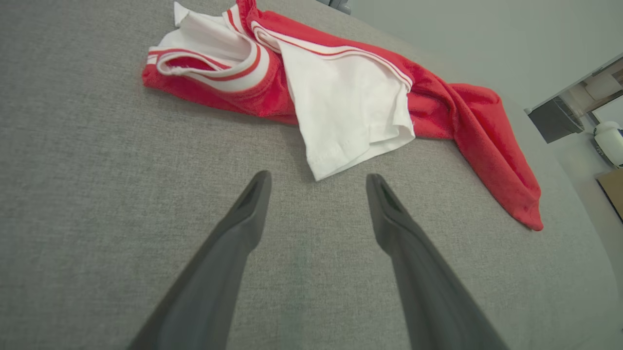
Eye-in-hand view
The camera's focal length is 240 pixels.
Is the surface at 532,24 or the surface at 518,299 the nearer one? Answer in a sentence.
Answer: Of the surface at 532,24 and the surface at 518,299, nearest the camera position is the surface at 518,299.
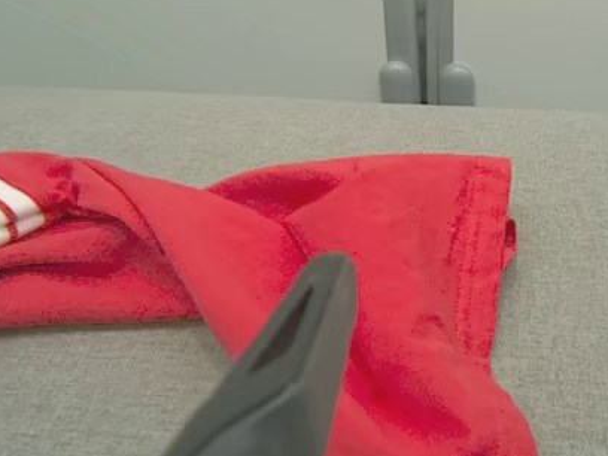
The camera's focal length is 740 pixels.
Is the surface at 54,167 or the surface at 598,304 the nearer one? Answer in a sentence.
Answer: Of the surface at 54,167 and the surface at 598,304, nearest the camera position is the surface at 598,304.
